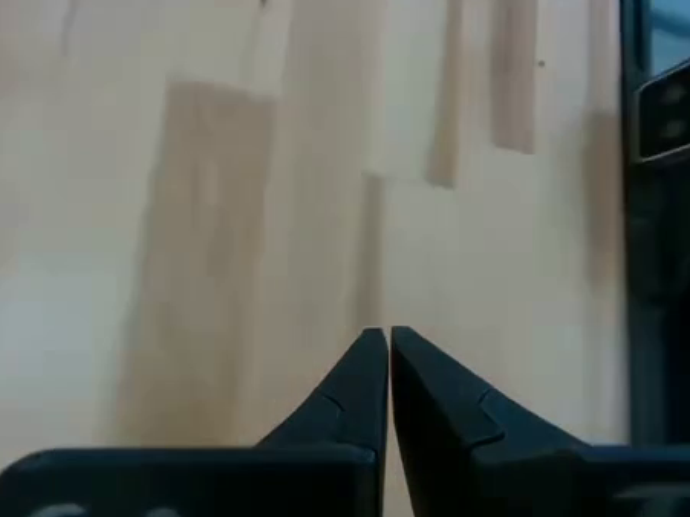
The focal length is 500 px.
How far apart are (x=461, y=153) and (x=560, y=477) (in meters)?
0.213

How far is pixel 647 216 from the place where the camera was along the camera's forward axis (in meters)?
0.260

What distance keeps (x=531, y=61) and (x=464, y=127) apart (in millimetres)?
57

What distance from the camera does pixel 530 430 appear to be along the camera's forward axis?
6.2cm

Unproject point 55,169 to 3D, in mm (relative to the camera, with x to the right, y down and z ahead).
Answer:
(-112, -35, 190)

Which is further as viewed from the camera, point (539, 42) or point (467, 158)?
point (539, 42)

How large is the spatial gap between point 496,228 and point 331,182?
82 mm

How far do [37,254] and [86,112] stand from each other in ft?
0.195

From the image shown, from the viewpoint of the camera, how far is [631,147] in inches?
10.34

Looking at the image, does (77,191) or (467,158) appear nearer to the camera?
(77,191)

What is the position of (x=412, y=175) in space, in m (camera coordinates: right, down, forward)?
(0.031, -0.038, 0.229)

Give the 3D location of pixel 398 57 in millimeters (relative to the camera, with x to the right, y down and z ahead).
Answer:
(26, -96, 237)

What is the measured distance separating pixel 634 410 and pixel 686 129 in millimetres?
138

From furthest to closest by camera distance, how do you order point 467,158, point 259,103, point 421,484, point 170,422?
1. point 467,158
2. point 259,103
3. point 170,422
4. point 421,484

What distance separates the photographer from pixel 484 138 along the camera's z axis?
243 millimetres

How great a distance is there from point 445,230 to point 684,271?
13.7 cm

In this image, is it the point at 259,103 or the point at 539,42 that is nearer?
the point at 259,103

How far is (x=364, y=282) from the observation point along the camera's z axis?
0.215m

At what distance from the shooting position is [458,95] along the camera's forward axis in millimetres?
243

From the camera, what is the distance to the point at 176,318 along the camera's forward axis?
0.634 ft

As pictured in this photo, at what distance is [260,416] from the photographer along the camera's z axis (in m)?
0.195

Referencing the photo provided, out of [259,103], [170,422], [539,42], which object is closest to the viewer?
[170,422]

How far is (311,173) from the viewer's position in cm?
21.7
